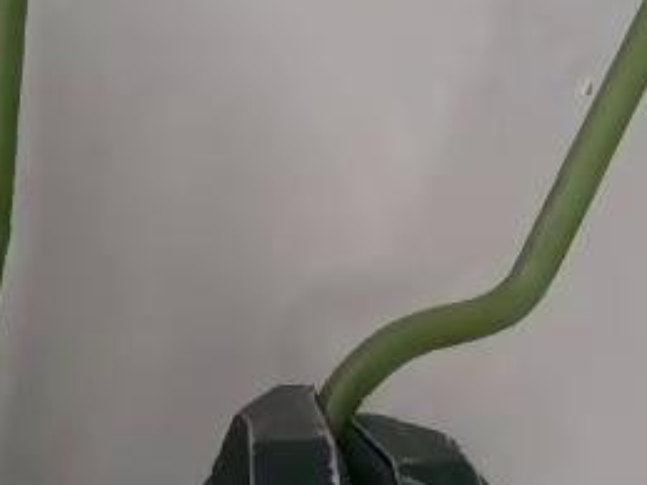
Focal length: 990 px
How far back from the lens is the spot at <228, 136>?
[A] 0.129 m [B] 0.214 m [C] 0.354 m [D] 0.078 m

A

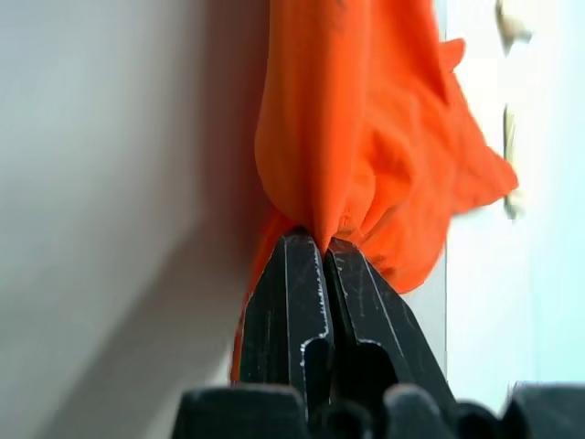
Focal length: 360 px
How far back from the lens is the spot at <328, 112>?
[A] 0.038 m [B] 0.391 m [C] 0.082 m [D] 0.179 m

C

